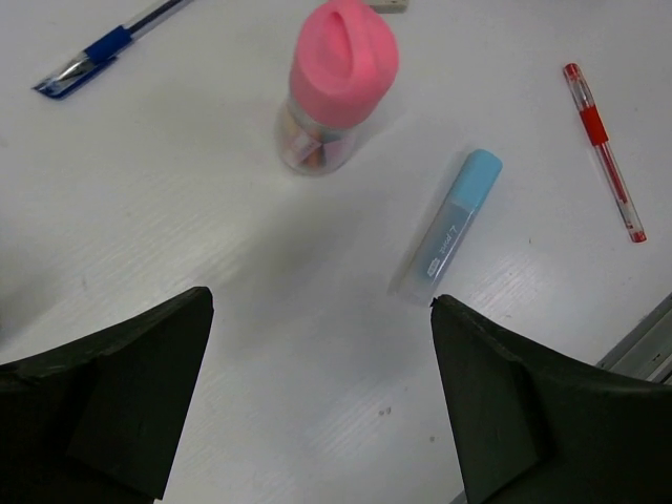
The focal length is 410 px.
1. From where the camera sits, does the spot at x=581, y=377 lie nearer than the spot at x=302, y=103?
Yes
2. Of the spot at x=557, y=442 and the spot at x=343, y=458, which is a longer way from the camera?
spot at x=343, y=458
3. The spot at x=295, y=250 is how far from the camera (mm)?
275
